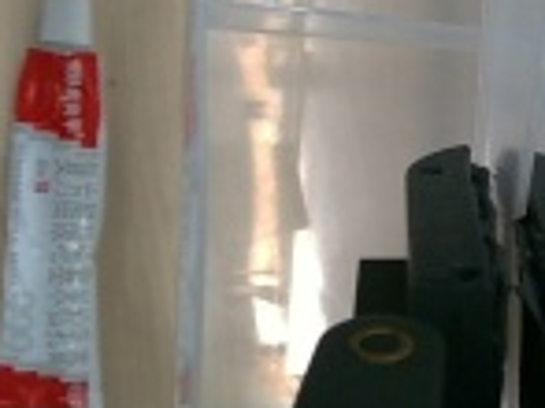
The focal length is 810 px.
the red-and-white tube camera depth (centimetres) = 25.7
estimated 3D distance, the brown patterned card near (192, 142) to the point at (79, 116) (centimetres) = Not visible
